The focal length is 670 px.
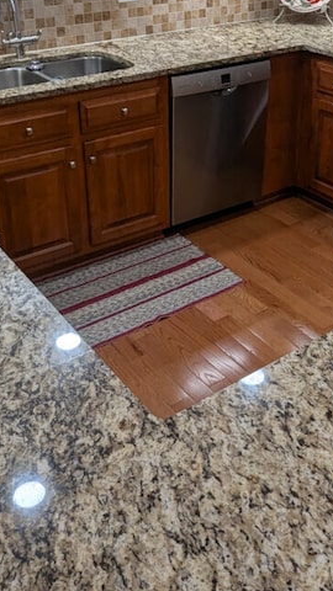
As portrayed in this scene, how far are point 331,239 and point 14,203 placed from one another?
157 centimetres

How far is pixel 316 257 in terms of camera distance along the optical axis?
324 centimetres

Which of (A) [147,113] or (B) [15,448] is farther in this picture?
(A) [147,113]

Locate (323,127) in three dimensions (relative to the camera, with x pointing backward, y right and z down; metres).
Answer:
(-3.39, 0.82, -0.88)

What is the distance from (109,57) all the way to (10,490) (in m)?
2.60

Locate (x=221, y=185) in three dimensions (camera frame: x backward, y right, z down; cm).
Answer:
(-341, 28, -57)

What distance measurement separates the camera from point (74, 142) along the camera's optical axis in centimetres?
285

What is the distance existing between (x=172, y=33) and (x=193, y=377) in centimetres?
195

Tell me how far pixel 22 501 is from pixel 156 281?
2.23 m

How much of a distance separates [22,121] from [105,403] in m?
1.90

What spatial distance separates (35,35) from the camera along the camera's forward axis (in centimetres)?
309

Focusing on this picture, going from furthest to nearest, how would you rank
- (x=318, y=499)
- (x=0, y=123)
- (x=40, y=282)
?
(x=40, y=282) > (x=0, y=123) > (x=318, y=499)

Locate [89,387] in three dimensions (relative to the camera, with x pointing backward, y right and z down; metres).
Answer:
(-1.07, -0.12, 0.13)

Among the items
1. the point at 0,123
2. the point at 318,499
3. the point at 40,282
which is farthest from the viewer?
the point at 40,282

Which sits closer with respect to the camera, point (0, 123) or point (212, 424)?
point (212, 424)

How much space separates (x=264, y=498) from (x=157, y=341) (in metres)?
1.88

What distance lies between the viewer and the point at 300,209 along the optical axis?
12.0ft

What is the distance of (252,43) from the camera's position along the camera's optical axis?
327 cm

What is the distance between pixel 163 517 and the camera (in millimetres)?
860

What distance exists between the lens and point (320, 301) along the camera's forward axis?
2945 mm

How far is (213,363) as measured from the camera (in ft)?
8.63

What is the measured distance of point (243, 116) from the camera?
10.7 feet

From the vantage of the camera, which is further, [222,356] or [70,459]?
[222,356]
